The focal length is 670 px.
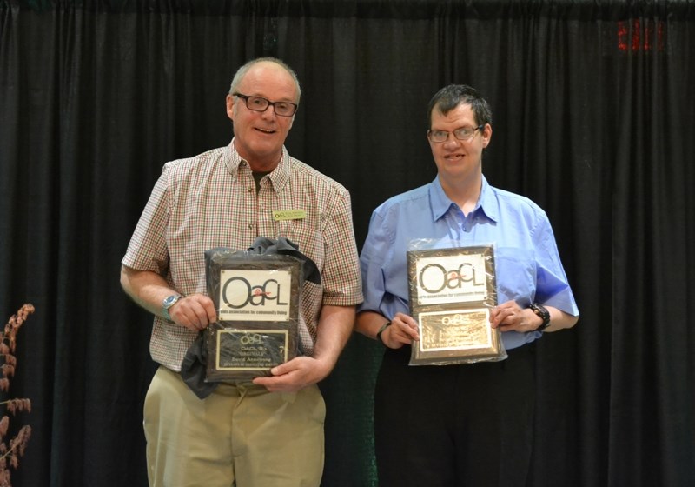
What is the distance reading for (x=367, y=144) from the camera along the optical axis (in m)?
3.01

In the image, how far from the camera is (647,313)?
298 cm

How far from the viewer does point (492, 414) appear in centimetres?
214

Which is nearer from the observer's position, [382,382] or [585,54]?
[382,382]

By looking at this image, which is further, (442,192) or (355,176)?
(355,176)

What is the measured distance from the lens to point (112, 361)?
288 cm

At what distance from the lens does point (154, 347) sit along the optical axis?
2.16 metres

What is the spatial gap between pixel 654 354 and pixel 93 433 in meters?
2.45

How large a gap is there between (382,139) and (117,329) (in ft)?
4.66

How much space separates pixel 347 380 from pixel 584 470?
111 cm

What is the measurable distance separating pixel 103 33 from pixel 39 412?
1657 mm

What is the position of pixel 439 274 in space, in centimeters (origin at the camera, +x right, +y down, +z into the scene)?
(29, 10, 211)

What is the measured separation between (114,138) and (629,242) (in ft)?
7.61

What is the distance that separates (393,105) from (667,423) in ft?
6.01

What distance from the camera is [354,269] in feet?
7.42

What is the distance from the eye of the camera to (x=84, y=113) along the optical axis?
115 inches

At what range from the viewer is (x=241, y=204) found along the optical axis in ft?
7.03

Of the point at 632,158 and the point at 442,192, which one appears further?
the point at 632,158

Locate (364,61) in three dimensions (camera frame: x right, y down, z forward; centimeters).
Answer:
(8, -81, 299)

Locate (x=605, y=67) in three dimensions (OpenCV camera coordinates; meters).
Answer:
(1.17, -0.79, 3.02)

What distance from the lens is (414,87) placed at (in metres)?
3.00
